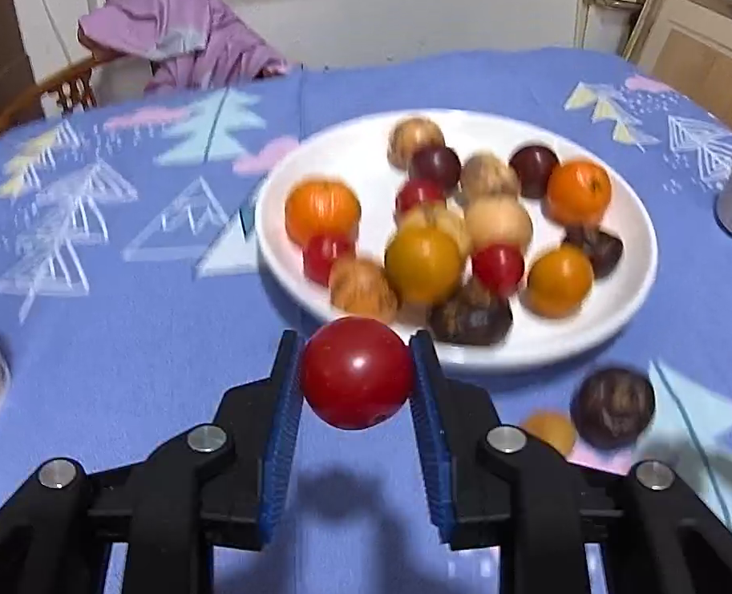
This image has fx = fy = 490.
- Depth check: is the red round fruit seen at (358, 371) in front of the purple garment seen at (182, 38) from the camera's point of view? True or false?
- true
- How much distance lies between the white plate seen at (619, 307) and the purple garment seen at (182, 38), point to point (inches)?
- roughly 38.2 inches
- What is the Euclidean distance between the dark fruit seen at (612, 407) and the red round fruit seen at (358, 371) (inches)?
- roughly 6.2 inches
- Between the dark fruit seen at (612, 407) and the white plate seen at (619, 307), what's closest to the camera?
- the dark fruit
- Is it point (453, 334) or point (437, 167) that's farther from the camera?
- point (437, 167)
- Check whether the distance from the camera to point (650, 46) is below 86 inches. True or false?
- true
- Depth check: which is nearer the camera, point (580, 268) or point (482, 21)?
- point (580, 268)
